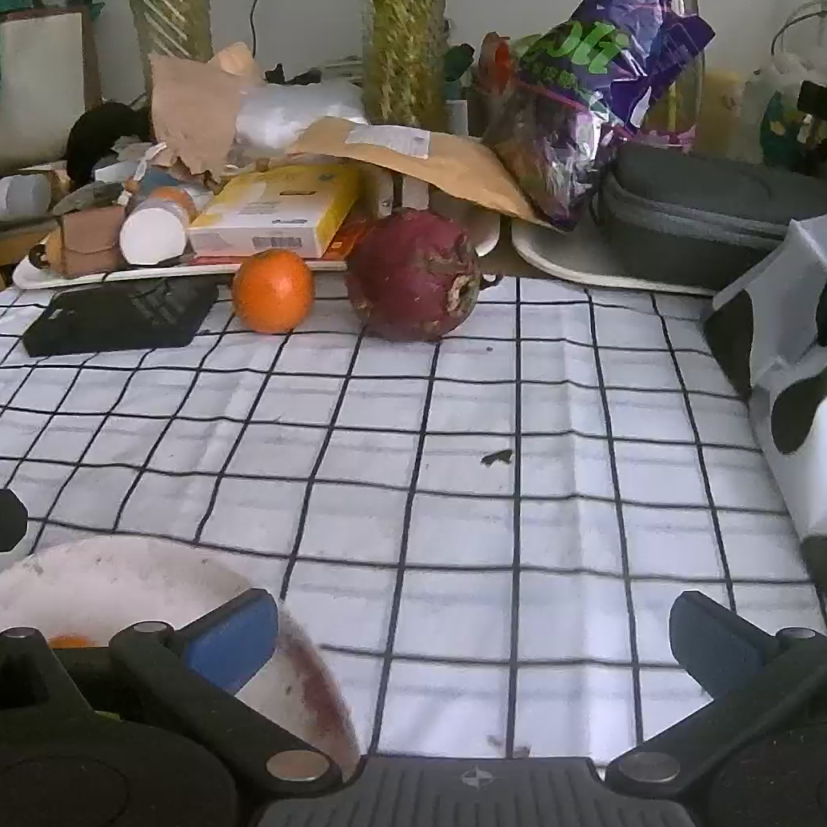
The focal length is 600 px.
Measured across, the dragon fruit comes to 0.075 meters.
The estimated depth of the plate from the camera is 0.204 meters.
